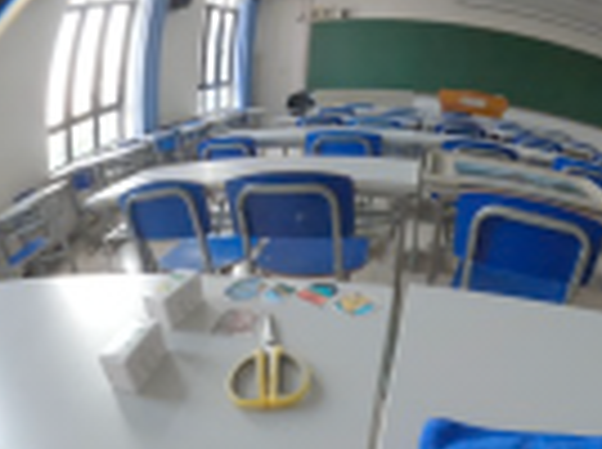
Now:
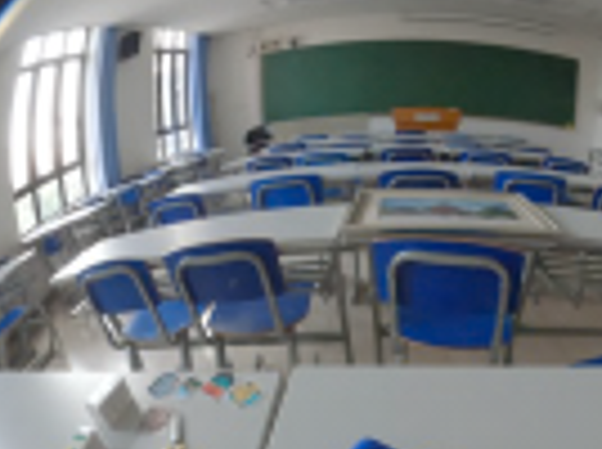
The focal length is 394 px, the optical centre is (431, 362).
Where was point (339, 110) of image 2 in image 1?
[384, 84]
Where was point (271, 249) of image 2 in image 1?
[348, 186]
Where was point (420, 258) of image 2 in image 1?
[505, 214]
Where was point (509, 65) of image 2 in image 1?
[558, 61]
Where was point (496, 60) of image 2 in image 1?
[546, 55]
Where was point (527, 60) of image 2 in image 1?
[576, 59]
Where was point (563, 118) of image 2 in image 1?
out of view
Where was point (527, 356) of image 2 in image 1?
hidden
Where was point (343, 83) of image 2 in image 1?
[391, 58]
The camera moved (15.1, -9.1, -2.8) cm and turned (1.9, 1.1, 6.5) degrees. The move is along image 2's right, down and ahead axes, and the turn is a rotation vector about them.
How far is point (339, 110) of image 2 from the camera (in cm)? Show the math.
In image 1: (384, 84)
Lens distortion: too large to triangulate
Depth by eye: about 546.5 cm
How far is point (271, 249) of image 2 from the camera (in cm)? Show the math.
In image 1: (348, 186)
Lens distortion: too large to triangulate
Depth by eye: about 97.8 cm
